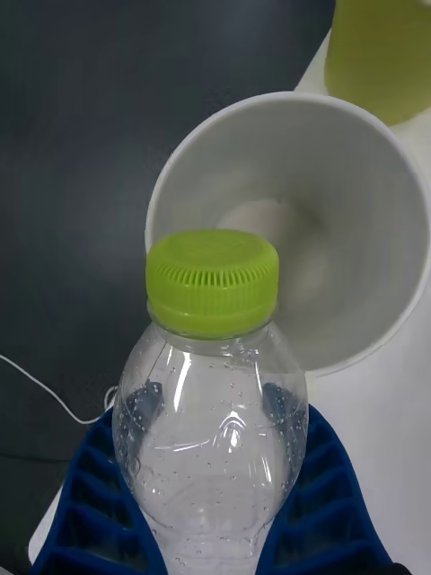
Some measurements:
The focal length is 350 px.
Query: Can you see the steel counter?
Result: No
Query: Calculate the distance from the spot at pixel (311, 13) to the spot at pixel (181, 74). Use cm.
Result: I'd say 42.1 cm.
